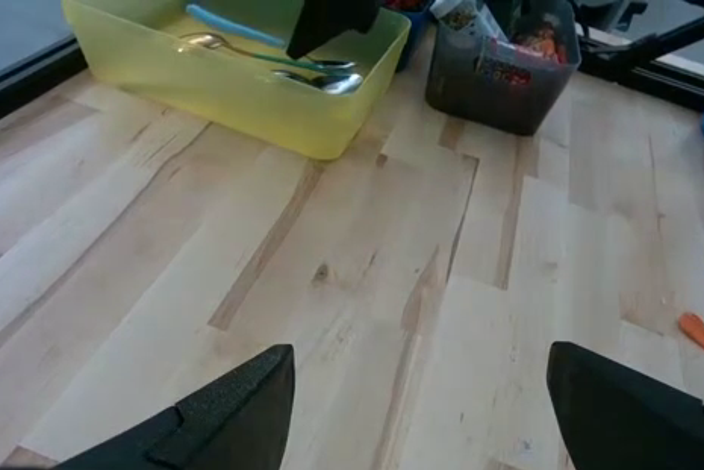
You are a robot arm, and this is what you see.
If the gripper moves 0.6 meters in the direction it points, is it still short of the yellow bin seen at (218, 84), or not?
no
Should the TCP slide left or right to align with the yellow bin seen at (218, 84)?
left
Move the end effector until it points at the dark bin seen at (504, 105) — how far in each direction, sideways and vertical? Measure in m.
0.112 meters to the right; 0.050 meters up
What's the depth of the dark bin seen at (504, 105) in this frame? Measure in m.
about 0.482 meters
Does the hand have to go higher or lower in its camera image to point at the yellow bin seen at (218, 84)?
up
